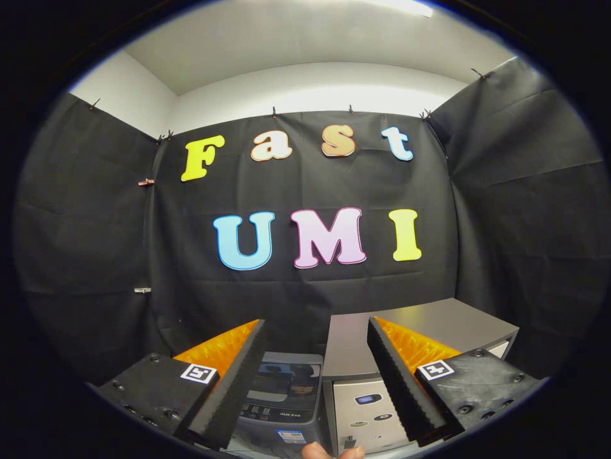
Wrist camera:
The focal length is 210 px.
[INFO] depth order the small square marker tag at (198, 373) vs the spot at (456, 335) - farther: The spot at (456, 335).
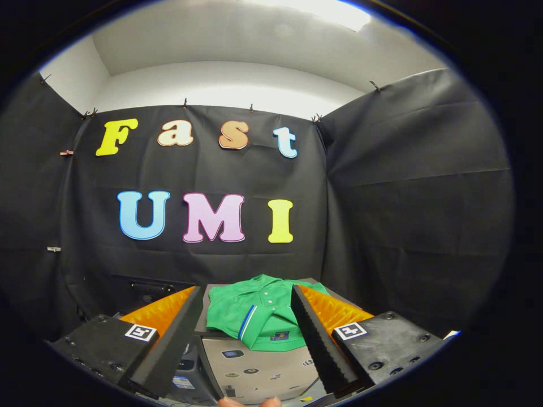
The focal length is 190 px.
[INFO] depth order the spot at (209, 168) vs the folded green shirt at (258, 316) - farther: The spot at (209, 168).
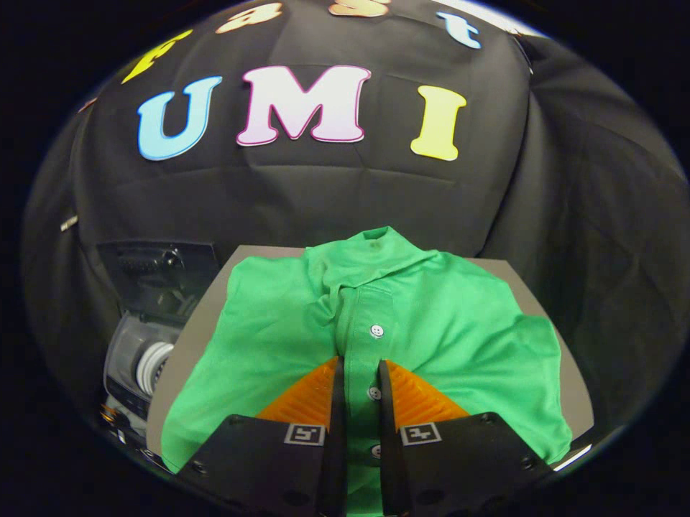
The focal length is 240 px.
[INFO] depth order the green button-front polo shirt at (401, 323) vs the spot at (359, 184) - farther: The spot at (359, 184).
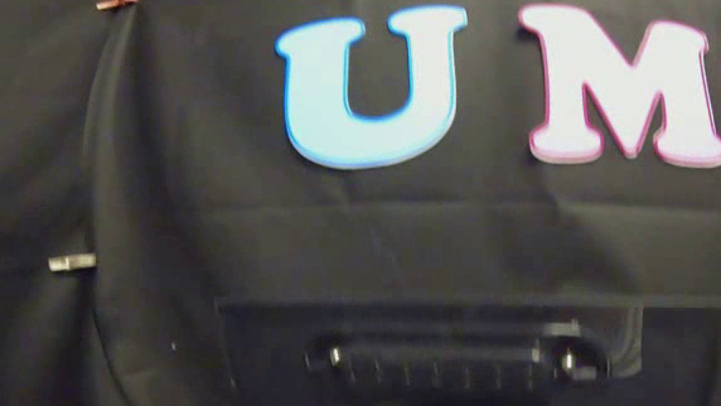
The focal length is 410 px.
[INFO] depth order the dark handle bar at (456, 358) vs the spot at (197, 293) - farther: The spot at (197, 293).
